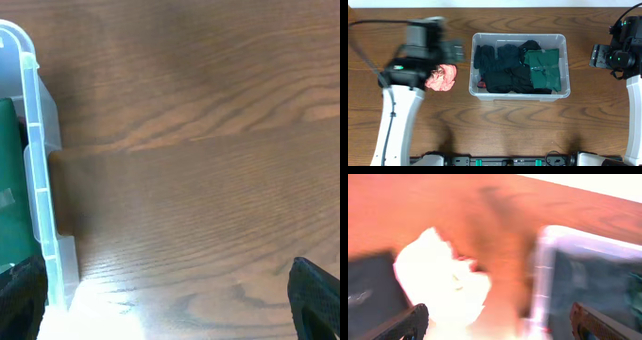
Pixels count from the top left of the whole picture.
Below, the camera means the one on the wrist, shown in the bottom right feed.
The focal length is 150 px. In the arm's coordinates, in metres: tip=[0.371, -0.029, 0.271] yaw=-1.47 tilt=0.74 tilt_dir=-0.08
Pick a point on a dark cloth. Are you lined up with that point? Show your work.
Dark cloth: at (368, 296)
Spot straight below the gripper: (477, 302)
Error right in the image ≈ -0.227 m
Error up in the image ≈ 0.010 m
Image right, in the arm's axes = (cos(yaw), sin(yaw)) = (cos(-1.47), sin(-1.47)) = (0.101, -0.995)
Image up, in the arm's axes = (-sin(yaw), cos(yaw)) = (0.995, 0.101)
Move = error right × image right + error up × image up = -0.227 × (0.101, -0.995) + 0.010 × (0.995, 0.101) = (-0.013, 0.227) m
Target = tip + move = (0.371, -0.029) + (-0.013, 0.227) = (0.358, 0.198) m
Distance to move = √((-0.013)² + 0.227²) = 0.227 m
Lined up (within 0.02 m)? 0.227 ≥ 0.02, so no
